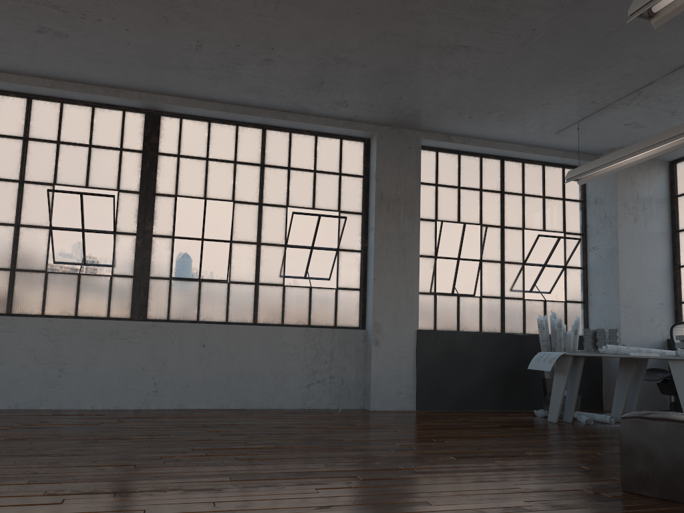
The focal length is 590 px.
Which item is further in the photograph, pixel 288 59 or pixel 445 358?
pixel 445 358

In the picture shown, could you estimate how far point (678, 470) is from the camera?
2.88 meters

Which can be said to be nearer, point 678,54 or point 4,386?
point 678,54

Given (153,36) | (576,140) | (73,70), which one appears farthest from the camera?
(576,140)

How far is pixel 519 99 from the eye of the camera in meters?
6.07

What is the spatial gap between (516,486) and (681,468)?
789 millimetres

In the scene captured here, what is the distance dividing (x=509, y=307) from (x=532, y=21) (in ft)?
12.2

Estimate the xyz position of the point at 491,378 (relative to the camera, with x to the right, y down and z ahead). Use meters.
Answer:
(1.76, 1.23, 6.93)

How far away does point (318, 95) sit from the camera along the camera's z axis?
6.12m

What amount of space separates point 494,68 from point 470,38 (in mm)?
613

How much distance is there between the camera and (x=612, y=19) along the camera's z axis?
4.57 m

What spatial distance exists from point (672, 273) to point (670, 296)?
292 millimetres

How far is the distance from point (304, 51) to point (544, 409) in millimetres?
4507

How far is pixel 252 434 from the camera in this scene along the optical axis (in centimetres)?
459

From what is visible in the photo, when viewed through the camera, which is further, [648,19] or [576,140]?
[576,140]

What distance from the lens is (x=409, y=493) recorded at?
2901mm

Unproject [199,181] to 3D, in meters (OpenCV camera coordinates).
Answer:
(-1.57, -1.01, 6.50)

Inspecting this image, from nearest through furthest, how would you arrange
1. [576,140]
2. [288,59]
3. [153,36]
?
[153,36] → [288,59] → [576,140]

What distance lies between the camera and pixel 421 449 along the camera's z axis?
13.5 feet

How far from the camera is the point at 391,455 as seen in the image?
3869 millimetres

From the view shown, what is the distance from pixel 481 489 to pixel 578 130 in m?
5.17

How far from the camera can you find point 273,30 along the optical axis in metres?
4.87

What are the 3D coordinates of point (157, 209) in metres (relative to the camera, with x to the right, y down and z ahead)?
(-1.97, -0.68, 6.34)
